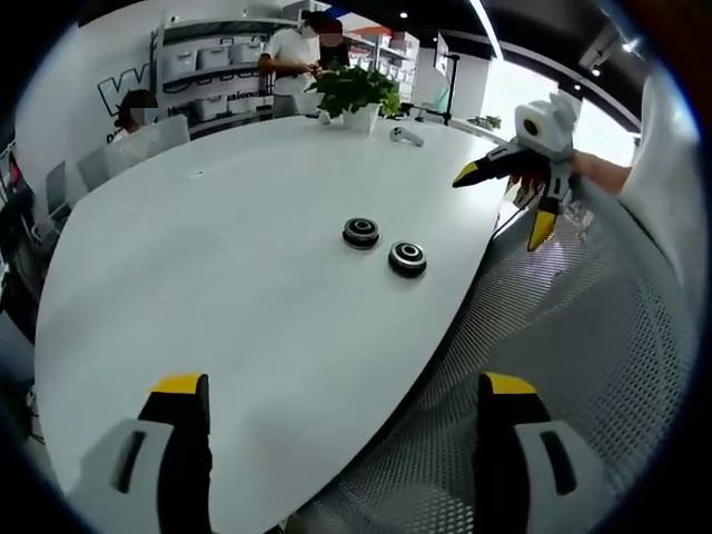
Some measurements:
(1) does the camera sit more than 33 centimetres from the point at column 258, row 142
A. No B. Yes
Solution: B
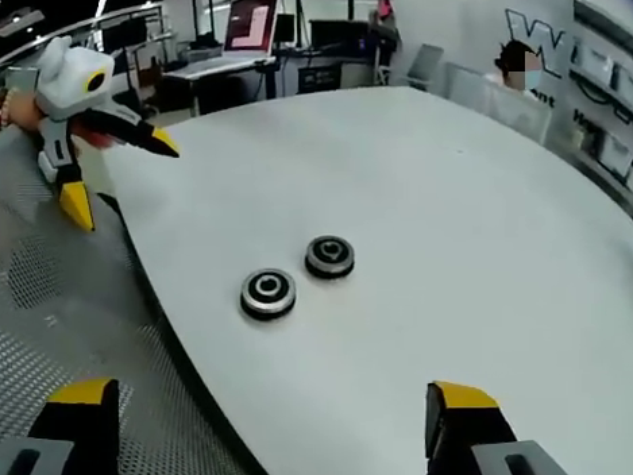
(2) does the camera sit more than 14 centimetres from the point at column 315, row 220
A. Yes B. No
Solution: A
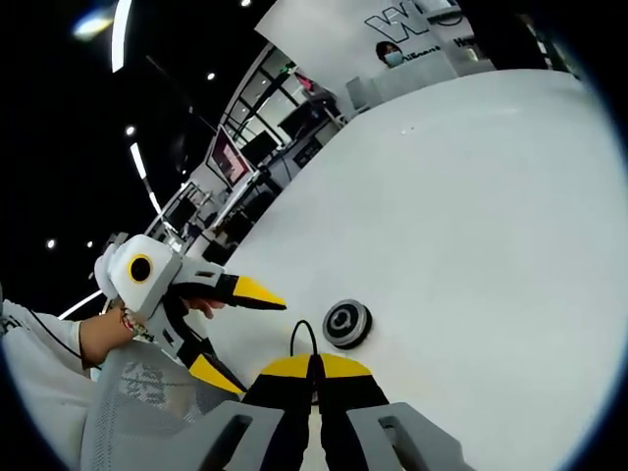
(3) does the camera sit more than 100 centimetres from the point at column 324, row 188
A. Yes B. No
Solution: B
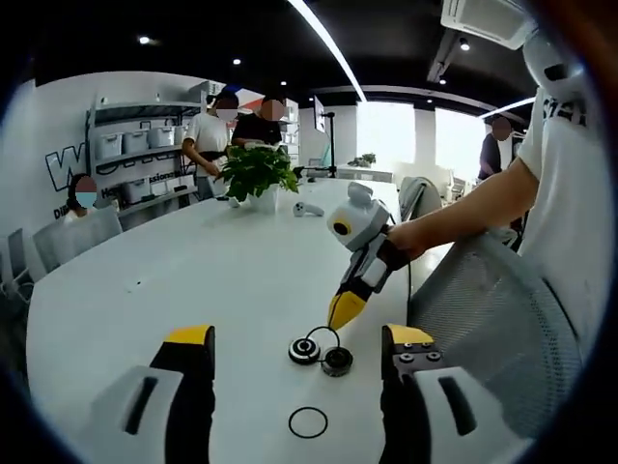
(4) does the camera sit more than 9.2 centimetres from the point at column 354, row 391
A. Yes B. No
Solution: A
